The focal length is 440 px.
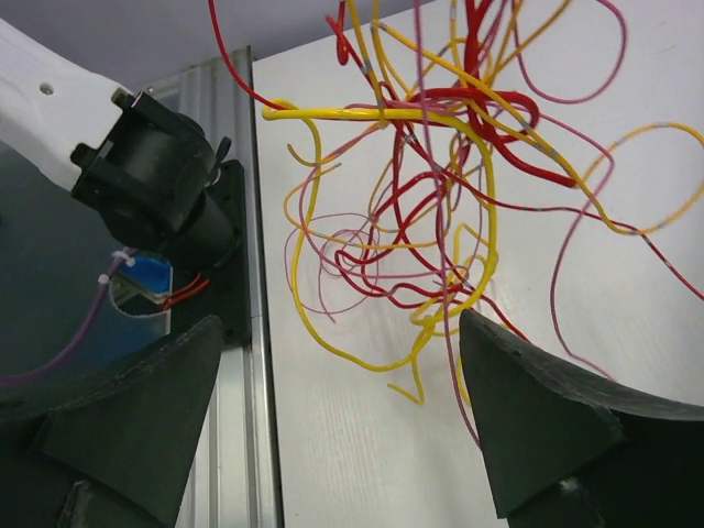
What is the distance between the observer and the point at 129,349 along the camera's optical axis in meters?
0.370

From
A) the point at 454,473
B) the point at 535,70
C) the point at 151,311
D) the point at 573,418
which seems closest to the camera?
the point at 573,418

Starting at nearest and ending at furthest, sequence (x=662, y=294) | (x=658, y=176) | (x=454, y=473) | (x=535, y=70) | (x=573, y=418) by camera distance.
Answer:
(x=573, y=418) < (x=454, y=473) < (x=662, y=294) < (x=658, y=176) < (x=535, y=70)

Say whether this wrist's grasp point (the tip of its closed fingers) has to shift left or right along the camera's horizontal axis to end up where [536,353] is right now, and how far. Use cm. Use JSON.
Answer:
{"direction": "right", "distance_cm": 4.8}

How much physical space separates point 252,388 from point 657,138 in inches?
14.88

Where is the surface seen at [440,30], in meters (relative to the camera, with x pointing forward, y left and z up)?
(0.475, -0.095, 0.261)

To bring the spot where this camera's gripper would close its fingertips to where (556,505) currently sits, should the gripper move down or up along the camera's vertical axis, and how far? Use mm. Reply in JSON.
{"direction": "down", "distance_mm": 24}

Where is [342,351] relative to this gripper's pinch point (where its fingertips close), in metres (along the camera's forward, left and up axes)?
(0.175, 0.003, -0.044)

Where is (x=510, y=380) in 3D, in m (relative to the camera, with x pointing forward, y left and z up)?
(0.098, -0.035, -0.026)

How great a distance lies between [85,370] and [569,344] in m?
0.387

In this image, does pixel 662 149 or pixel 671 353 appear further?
pixel 662 149

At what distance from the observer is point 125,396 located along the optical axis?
0.278 ft

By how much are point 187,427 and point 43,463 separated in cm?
5.4

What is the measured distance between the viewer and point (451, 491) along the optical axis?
0.870 feet

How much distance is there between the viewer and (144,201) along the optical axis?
0.268 meters

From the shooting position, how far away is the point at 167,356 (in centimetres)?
10.4

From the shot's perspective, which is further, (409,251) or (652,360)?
(409,251)

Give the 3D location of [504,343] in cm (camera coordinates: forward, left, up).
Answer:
(10.8, -3.7, -1.9)

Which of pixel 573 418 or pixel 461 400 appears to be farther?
pixel 461 400

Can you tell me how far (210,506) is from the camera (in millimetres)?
293

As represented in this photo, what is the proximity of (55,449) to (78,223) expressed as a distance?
1.553 ft

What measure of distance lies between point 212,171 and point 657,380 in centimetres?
32.8

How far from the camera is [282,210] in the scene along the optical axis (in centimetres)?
40.2

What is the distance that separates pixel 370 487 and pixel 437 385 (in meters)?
0.079

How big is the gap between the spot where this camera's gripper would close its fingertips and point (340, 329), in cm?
18.7

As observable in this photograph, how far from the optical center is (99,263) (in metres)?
0.426

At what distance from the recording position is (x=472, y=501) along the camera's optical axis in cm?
26.0
